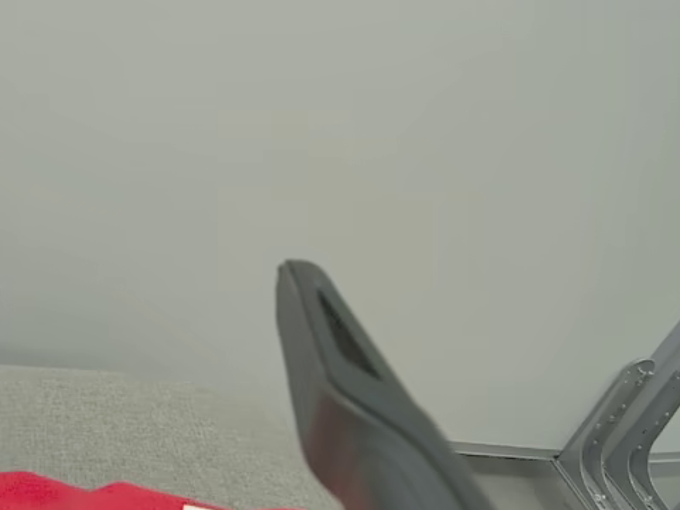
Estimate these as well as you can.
Which is the closer of the two, point 160,321 or point 57,218?
Options: point 160,321 | point 57,218
point 57,218
Which has the lower depth value, point 464,503 or point 61,260?
Options: point 61,260 | point 464,503
point 464,503
I'm trying to figure out how much farther back point 392,230 is than point 92,68. Any idea?
Options: 0.194 meters | 0.308 meters
0.194 meters
